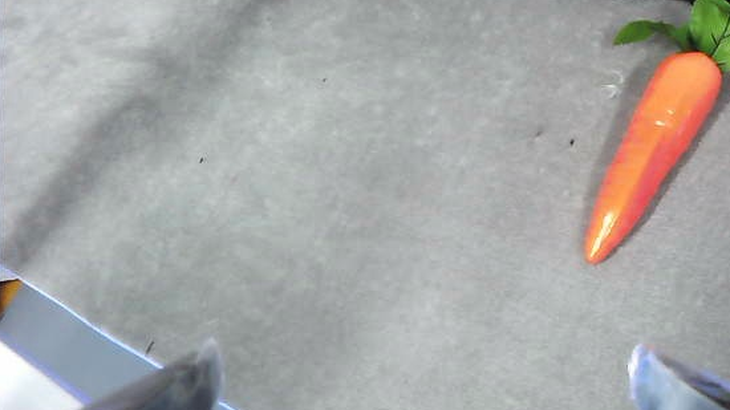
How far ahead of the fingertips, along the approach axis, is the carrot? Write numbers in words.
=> Twenty-four centimetres
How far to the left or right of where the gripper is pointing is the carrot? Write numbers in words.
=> Right by fourteen centimetres
